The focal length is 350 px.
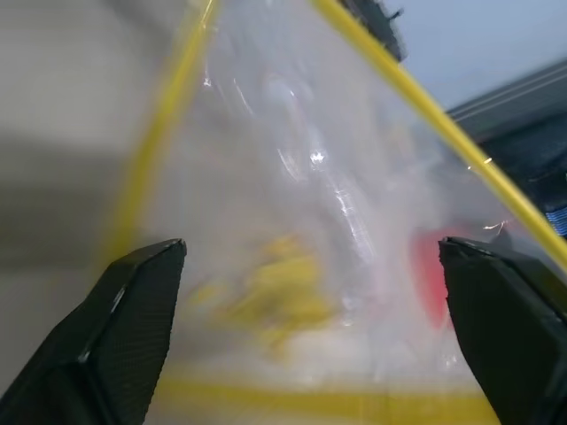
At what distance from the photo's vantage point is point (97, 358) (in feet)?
0.190

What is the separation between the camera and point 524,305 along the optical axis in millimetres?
64

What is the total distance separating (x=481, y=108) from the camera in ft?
2.266

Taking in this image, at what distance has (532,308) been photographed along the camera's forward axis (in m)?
0.063

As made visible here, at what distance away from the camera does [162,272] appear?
0.083 metres

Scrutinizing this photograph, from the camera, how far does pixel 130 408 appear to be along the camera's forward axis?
66 mm

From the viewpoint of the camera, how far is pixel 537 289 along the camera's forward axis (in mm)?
65
